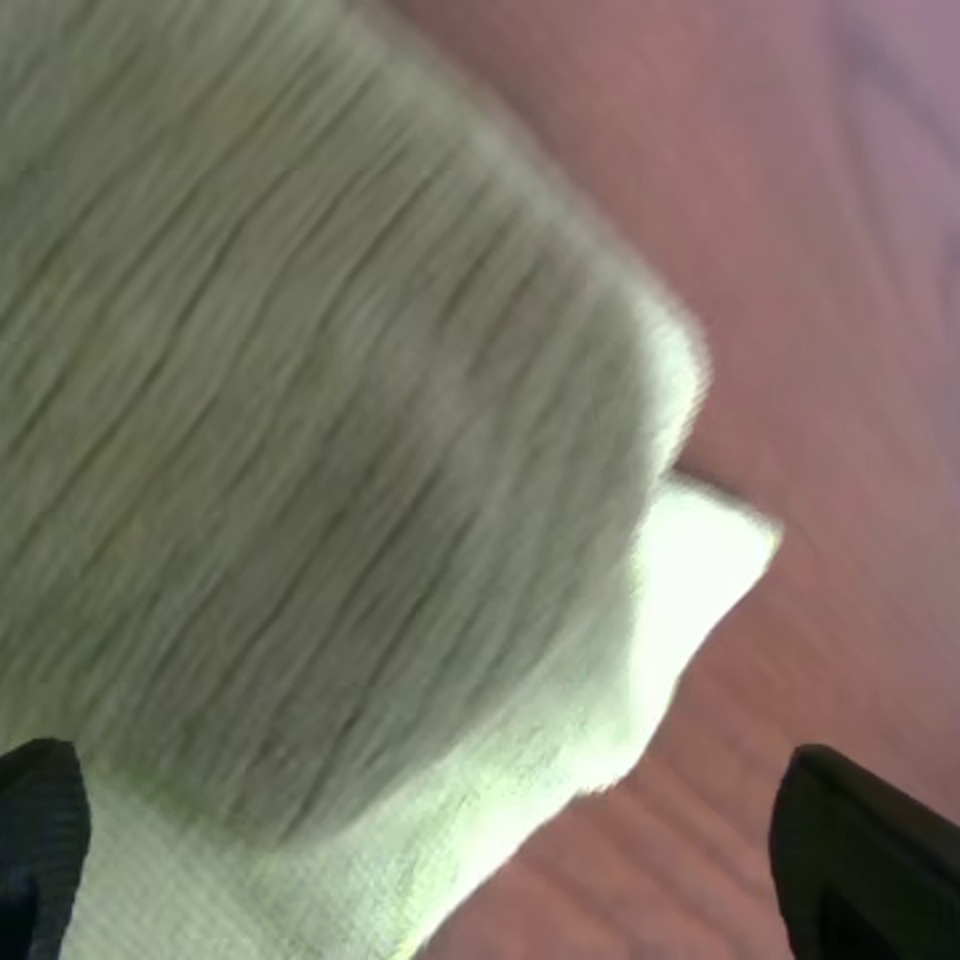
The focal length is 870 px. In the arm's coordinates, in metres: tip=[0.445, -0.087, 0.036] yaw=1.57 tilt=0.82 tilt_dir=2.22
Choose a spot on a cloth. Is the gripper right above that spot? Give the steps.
Cloth: pixel (134, 382)
Going straight down, the gripper lands at: (340, 756)
Gap right in the picture ≈ -0.025 m
Gap up in the picture ≈ 0.044 m
Picture right, in the arm's axes = (cos(yaw), sin(yaw)) = (cos(1.57), sin(1.57)) = (0.001, 1.000)
Picture up, in the arm's axes = (-sin(yaw), cos(yaw)) = (-1.000, 0.001)
Move = gap right · picture right + gap up · picture up = -0.025 · (0.001, 1.000) + 0.044 · (-1.000, 0.001) = (-0.044, -0.025) m
New position = tip + move = (0.445, -0.087) + (-0.044, -0.025) = (0.401, -0.112) m
Length of the move = √((-0.044)² + (-0.025)²) = 0.051 m
Lined up (within 0.02 m)? 0.051 ≥ 0.02, so no
